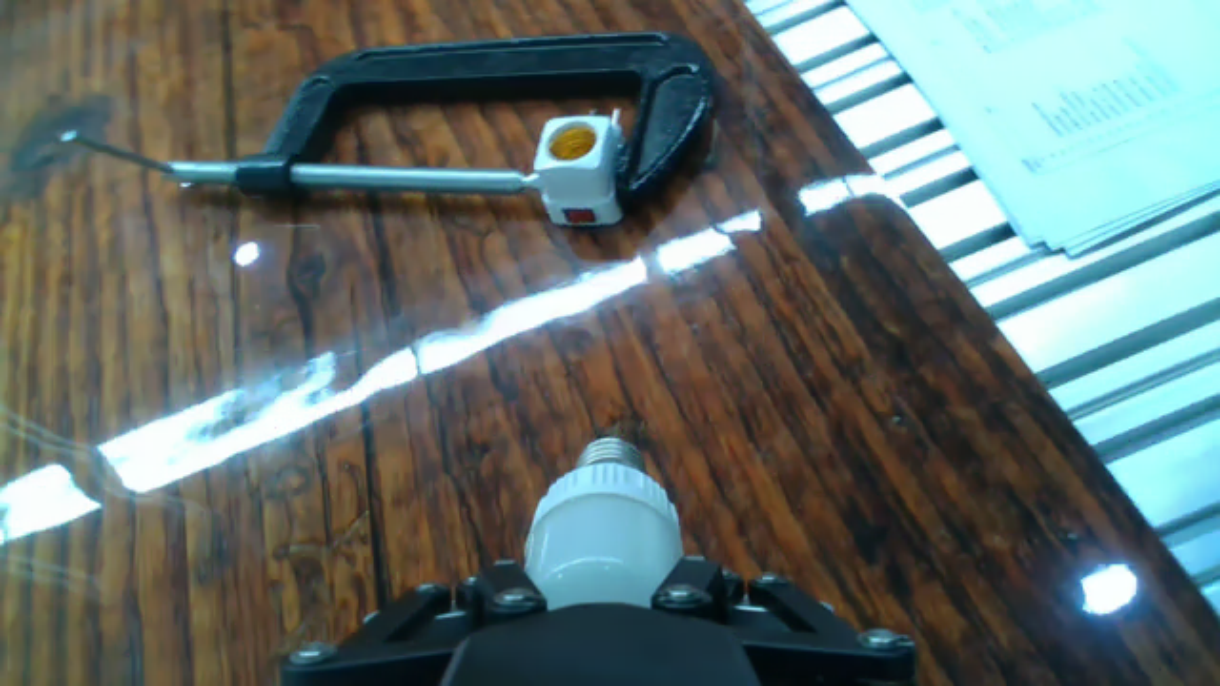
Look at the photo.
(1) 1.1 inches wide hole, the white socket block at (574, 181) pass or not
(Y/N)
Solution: N
